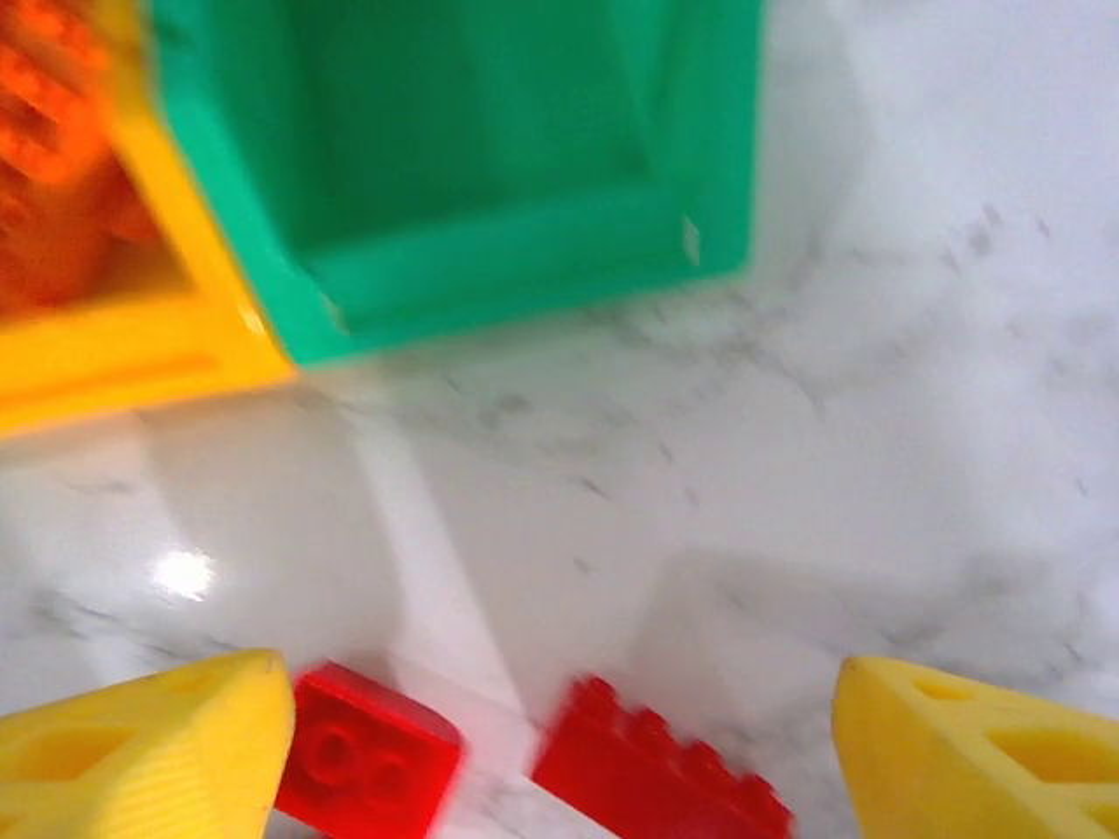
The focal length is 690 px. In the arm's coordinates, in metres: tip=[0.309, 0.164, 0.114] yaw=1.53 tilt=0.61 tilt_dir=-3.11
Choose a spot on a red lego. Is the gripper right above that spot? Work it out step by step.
Red lego: pixel (612, 759)
Where the gripper would land: (583, 619)
Offset right in the picture ≈ 0.007 m
Offset up in the picture ≈ -0.029 m
Picture right, in the arm's axes = (cos(yaw), sin(yaw)) = (cos(1.53), sin(1.53)) = (0.041, 0.999)
Picture up, in the arm's axes = (-sin(yaw), cos(yaw)) = (-0.999, 0.041)
Move = offset right × picture right + offset up × picture up = 0.007 × (0.041, 0.999) + (-0.029) × (-0.999, 0.041) = (0.029, 0.006) m
Target = tip + move = (0.309, 0.164) + (0.029, 0.006) = (0.338, 0.170) m
Length of the move = √(0.029² + 0.006²) = 0.030 m
Lined up (within 0.02 m)? 0.030 ≥ 0.02, so no
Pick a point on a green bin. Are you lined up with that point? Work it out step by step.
Green bin: pixel (422, 166)
Where the gripper would land: (583, 619)
Offset right in the picture ≈ -0.049 m
Offset up in the picture ≈ 0.135 m
Picture right, in the arm's axes = (cos(yaw), sin(yaw)) = (cos(1.53), sin(1.53)) = (0.041, 0.999)
Picture up, in the arm's axes = (-sin(yaw), cos(yaw)) = (-0.999, 0.041)
Move = offset right × picture right + offset up × picture up = -0.049 × (0.041, 0.999) + 0.135 × (-0.999, 0.041) = (-0.137, -0.043) m
Target = tip + move = (0.309, 0.164) + (-0.137, -0.043) = (0.172, 0.121) m
Length of the move = √((-0.137)² + (-0.043)²) = 0.144 m
Lined up (within 0.02 m)? 0.144 ≥ 0.02, so no
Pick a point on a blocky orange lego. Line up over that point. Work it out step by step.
Blocky orange lego: pixel (67, 200)
Where the gripper would land: (583, 619)
Offset right in the picture ≈ -0.136 m
Offset up in the picture ≈ 0.110 m
Picture right, in the arm's axes = (cos(yaw), sin(yaw)) = (cos(1.53), sin(1.53)) = (0.041, 0.999)
Picture up, in the arm's axes = (-sin(yaw), cos(yaw)) = (-0.999, 0.041)
Move = offset right × picture right + offset up × picture up = -0.136 × (0.041, 0.999) + 0.110 × (-0.999, 0.041) = (-0.115, -0.131) m
Target = tip + move = (0.309, 0.164) + (-0.115, -0.131) = (0.194, 0.033) m
Length of the move = √((-0.115)² + (-0.131)²) = 0.174 m
Already lined up (within 0.02 m)? 0.174 ≥ 0.02, so no
